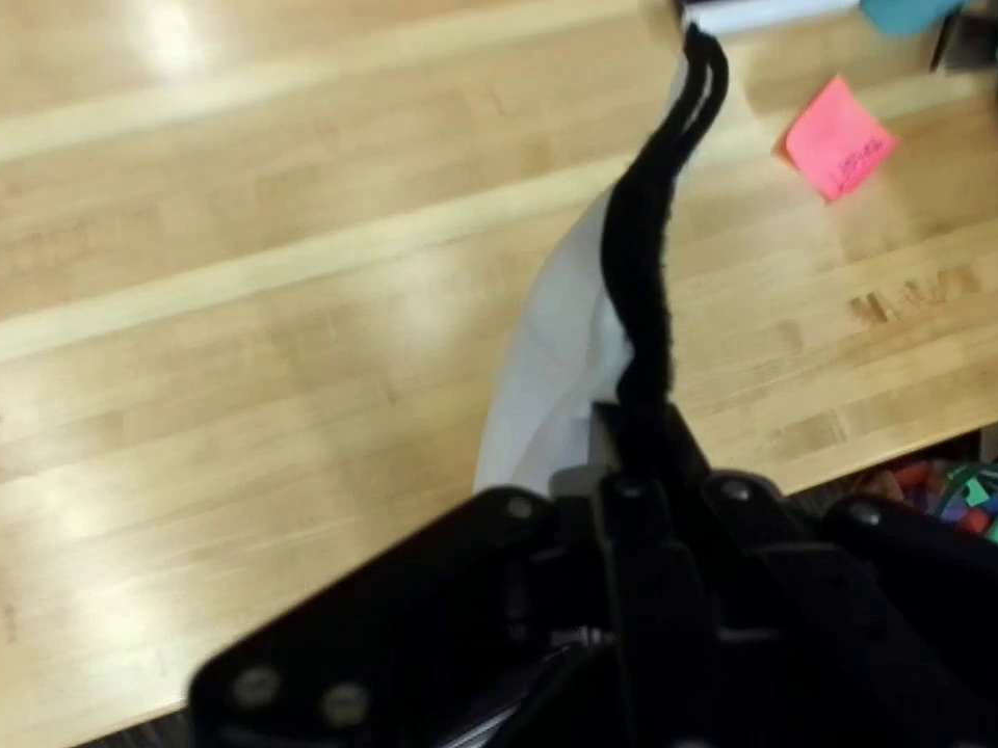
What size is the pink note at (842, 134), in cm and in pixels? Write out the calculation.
Physical size ≈ 7.5 cm
Endpoints: (803, 174), (866, 111)
Apparent size = √((866 − 803)² + (174 − 111)²) = 89 px
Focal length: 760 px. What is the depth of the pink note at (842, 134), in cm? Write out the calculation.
Distance from the camera = focal length × physical size / apparent size = 760 × 7.5 / 89 = 64.0 cm
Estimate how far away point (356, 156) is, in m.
0.558
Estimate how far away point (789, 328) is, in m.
0.607
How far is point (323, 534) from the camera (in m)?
0.543
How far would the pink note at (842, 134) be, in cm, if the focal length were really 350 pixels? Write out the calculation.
Distance from the camera = focal length × physical size / apparent size = 350 × 7.5 / 89 = 29.5 cm
